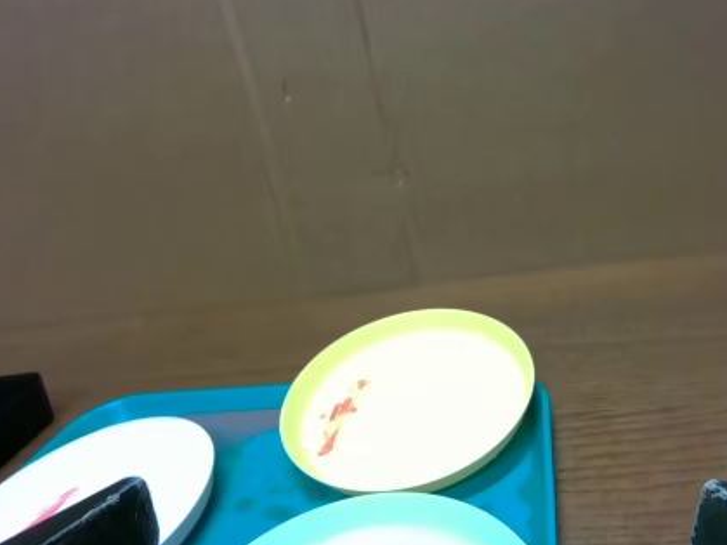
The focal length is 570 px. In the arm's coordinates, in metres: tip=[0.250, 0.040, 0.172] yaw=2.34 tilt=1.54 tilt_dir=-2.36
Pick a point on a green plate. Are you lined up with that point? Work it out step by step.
Green plate: pixel (412, 396)
Where the gripper would land, going straight down: below the picture
Error right in the picture ≈ -0.046 m
Error up in the picture ≈ 0.281 m
Picture right, in the arm's axes = (cos(yaw), sin(yaw)) = (cos(2.34), sin(2.34)) = (-0.696, 0.718)
Picture up, in the arm's axes = (-sin(yaw), cos(yaw)) = (-0.718, -0.696)
Move = error right * picture right + error up * picture up = -0.046 * (-0.696, 0.718) + 0.281 * (-0.718, -0.696) = (-0.170, -0.229) m
New position = tip + move = (0.250, 0.040) + (-0.170, -0.229) = (0.080, -0.189) m
Distance to move = sqrt((-0.170)^2 + (-0.229)^2) = 0.285 m
Lined up (within 0.02 m)? 0.285 >= 0.02, so no
